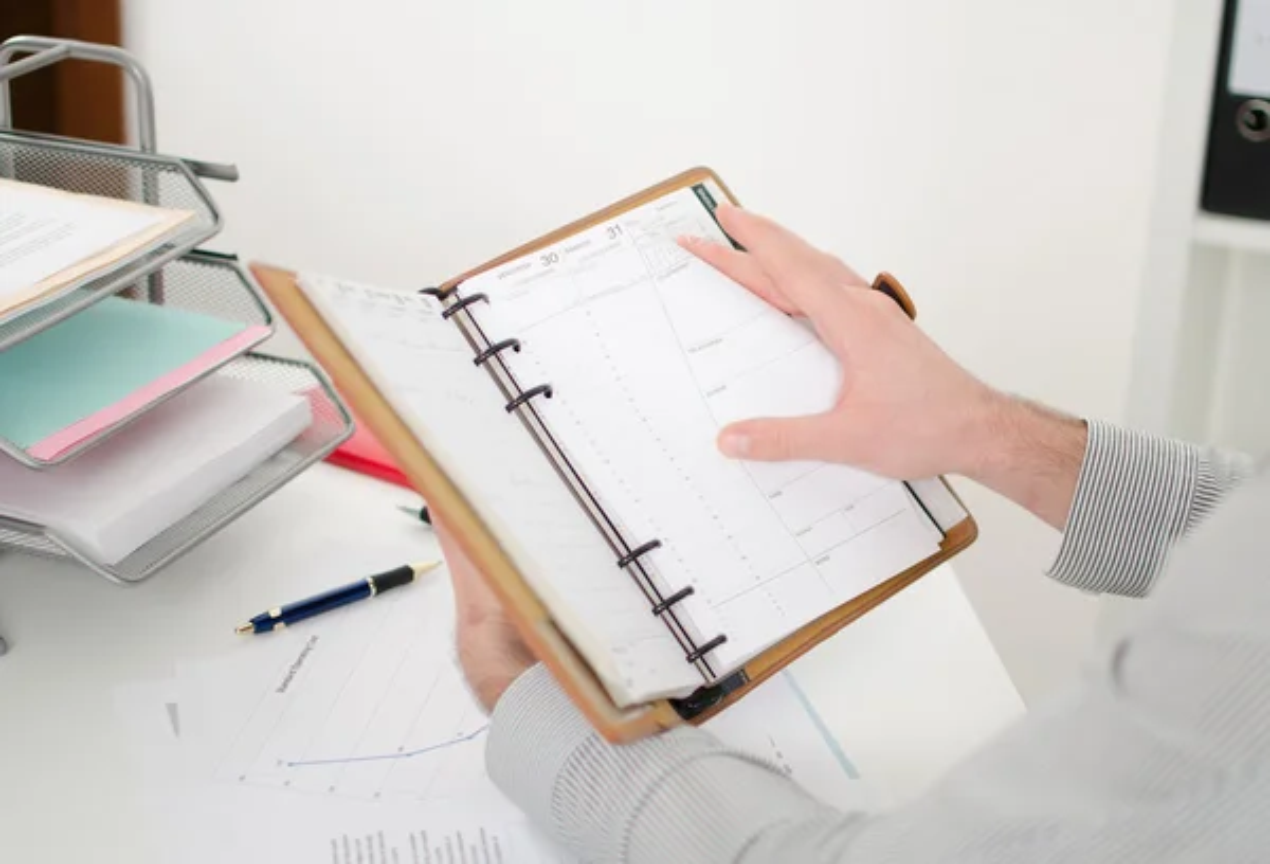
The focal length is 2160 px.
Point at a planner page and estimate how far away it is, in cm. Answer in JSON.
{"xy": [674, 407], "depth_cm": 104.8}
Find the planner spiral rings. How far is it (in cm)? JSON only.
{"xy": [572, 477], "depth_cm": 101.6}
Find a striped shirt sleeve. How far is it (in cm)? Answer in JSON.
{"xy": [1137, 507], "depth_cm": 112.1}
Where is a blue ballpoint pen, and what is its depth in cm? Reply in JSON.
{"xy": [335, 598], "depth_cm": 115.1}
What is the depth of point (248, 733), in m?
1.061
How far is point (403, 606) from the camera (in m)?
1.162
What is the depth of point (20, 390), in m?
1.111
